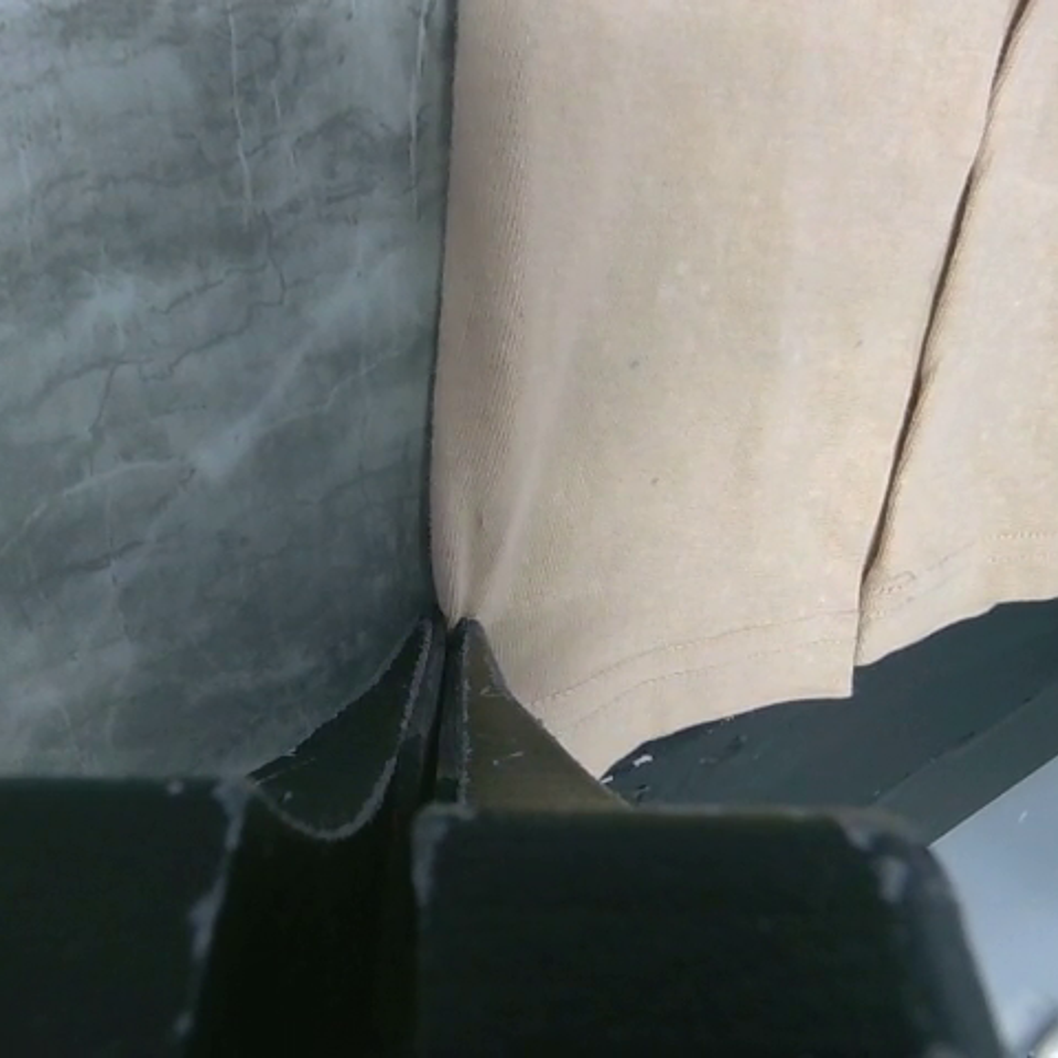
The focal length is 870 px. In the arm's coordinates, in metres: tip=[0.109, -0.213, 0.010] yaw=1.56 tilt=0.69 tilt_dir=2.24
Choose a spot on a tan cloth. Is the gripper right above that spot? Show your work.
Tan cloth: pixel (706, 192)
Spot straight below the gripper: (440, 625)
Error right in the image ≈ 0.050 m
Error up in the image ≈ 0.070 m
Image right, in the arm's axes = (cos(yaw), sin(yaw)) = (cos(1.56), sin(1.56)) = (0.011, 1.000)
Image up, in the arm's axes = (-sin(yaw), cos(yaw)) = (-1.000, 0.011)
Move = error right * image right + error up * image up = 0.050 * (0.011, 1.000) + 0.070 * (-1.000, 0.011) = (-0.069, 0.051) m
Target = tip + move = (0.109, -0.213) + (-0.069, 0.051) = (0.040, -0.162) m
Length of the move = sqrt((-0.069)^2 + 0.051^2) = 0.086 m
Lined up (within 0.02 m)? 0.086 >= 0.02, so no
